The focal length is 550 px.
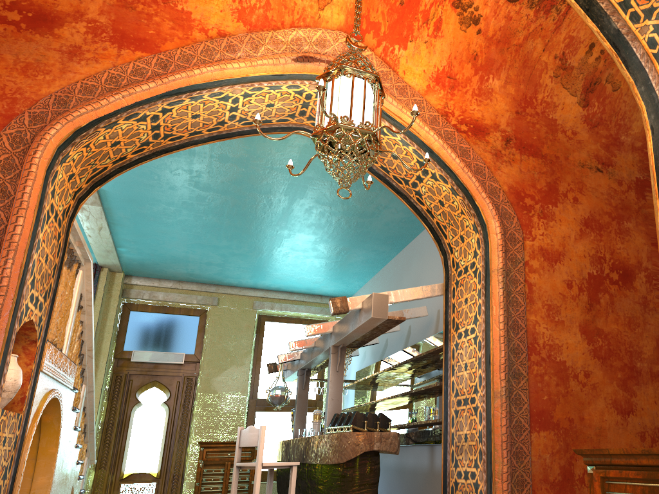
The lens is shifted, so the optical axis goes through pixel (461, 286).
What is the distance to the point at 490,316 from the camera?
518 centimetres

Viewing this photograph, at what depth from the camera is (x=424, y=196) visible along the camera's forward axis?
19.7ft

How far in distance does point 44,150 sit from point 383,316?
3.03 metres

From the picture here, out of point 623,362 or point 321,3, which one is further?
point 623,362

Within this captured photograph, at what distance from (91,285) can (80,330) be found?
616 mm

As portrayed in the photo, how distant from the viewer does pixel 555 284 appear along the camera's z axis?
18.2ft

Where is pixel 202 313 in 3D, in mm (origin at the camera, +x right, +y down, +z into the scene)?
(-5352, 565, 11334)

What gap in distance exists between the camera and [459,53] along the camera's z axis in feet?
17.8

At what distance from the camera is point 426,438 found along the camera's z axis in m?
7.50

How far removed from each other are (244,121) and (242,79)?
2.42ft

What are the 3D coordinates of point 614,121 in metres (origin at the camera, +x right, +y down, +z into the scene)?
(1.73, -1.90, 6.34)

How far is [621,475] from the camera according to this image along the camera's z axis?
2777 millimetres

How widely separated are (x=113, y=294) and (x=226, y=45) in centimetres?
764

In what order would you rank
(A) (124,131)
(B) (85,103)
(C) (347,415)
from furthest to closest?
(C) (347,415) → (A) (124,131) → (B) (85,103)

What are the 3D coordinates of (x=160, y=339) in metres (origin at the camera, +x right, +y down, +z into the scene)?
(-5.99, 1.07, 10.93)

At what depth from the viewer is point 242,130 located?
5560 mm

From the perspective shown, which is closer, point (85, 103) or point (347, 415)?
point (85, 103)

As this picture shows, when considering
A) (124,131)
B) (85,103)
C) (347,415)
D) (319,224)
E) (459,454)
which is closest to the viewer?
(85,103)

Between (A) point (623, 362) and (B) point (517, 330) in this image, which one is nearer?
(B) point (517, 330)

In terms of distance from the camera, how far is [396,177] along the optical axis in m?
6.04

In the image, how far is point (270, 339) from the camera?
11.8 metres

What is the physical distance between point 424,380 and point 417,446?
3.14 feet

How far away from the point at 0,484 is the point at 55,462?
68.8 inches
